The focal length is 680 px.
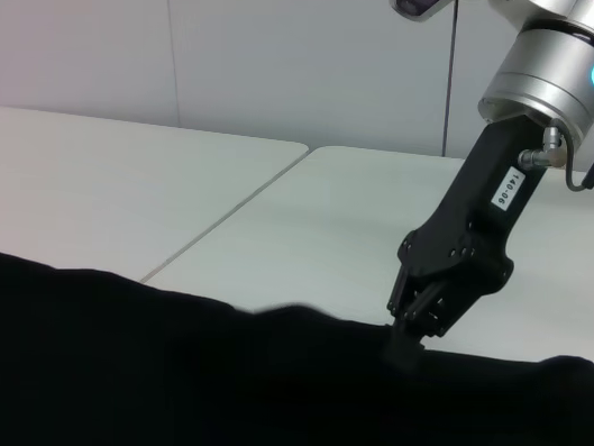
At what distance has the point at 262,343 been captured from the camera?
0.455m

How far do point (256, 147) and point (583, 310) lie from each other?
0.471 metres

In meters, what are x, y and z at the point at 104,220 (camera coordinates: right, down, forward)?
(-0.185, -0.002, 0.664)

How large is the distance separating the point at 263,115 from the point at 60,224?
33.4 cm

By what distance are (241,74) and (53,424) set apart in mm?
583

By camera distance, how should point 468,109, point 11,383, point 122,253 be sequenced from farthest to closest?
point 468,109, point 122,253, point 11,383

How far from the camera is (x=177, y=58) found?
0.911 m

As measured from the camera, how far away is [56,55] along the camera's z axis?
97.6 centimetres

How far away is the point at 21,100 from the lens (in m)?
1.032

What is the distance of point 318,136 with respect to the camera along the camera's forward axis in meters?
0.884

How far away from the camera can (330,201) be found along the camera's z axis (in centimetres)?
69.8

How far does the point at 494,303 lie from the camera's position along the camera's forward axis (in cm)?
51.3

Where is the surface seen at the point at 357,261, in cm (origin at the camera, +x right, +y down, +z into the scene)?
(5.1, 3.2, 57.9)

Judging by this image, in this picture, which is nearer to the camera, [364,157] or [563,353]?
[563,353]

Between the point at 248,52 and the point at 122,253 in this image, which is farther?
the point at 248,52

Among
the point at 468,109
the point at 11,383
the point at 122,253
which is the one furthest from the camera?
the point at 468,109

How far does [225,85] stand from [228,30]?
7.2 cm

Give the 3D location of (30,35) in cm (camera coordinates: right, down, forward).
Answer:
(-37.6, -26.6, 97.6)

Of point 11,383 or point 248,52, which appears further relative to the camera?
point 248,52

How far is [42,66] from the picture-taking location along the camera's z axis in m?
0.992

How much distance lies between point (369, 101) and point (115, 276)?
426 mm

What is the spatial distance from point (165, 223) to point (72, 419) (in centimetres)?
28.3

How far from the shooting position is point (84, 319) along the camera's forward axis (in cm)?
48.8
